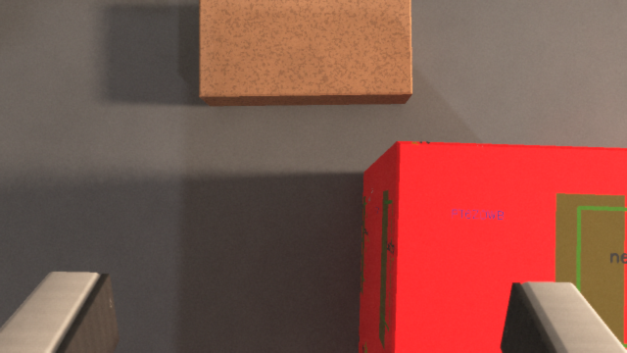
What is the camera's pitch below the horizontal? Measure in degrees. 87
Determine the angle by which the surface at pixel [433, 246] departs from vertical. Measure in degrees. 90
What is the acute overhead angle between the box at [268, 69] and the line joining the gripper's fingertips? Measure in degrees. 2
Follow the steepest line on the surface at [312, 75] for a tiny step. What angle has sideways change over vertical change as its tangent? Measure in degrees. 90
